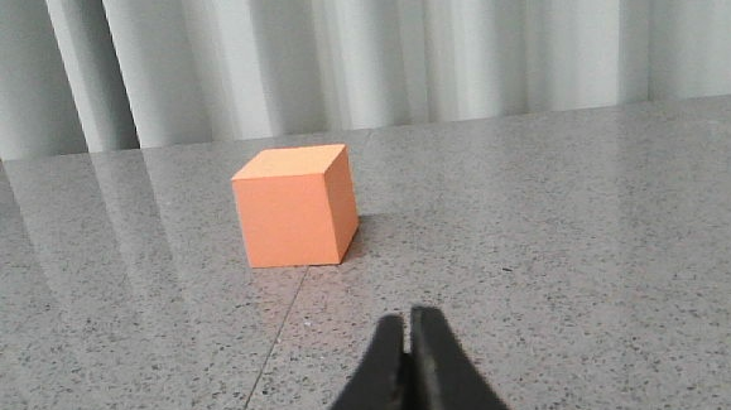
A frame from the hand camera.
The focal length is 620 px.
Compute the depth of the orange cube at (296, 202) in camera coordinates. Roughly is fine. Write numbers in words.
Three hundred eighty-five millimetres
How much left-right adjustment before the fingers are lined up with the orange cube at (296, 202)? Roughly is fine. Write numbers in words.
Left by sixty-nine millimetres
